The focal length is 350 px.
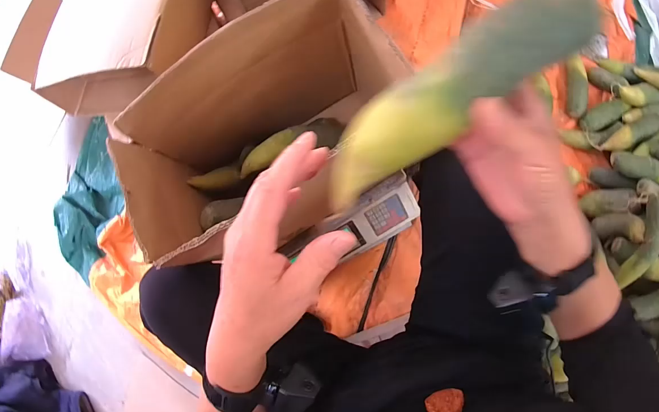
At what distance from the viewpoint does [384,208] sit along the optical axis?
2.326 feet

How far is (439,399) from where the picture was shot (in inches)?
10.67

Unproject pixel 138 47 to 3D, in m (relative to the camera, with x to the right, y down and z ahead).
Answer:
(-0.318, -0.243, 0.463)

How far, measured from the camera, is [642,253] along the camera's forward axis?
1.645ft

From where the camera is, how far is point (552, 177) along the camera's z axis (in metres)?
0.203

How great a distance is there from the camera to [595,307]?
0.747 feet

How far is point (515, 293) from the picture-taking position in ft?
0.781

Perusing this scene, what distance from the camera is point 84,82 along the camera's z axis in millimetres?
661

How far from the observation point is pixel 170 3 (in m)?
0.491

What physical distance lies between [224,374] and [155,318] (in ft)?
0.700

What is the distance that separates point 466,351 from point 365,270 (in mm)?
401

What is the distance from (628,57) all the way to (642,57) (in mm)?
68

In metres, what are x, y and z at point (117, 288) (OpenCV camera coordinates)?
(-0.621, 0.248, 0.862)

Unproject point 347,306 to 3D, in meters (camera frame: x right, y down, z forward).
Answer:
(0.036, 0.224, 0.758)

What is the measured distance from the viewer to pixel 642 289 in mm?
541
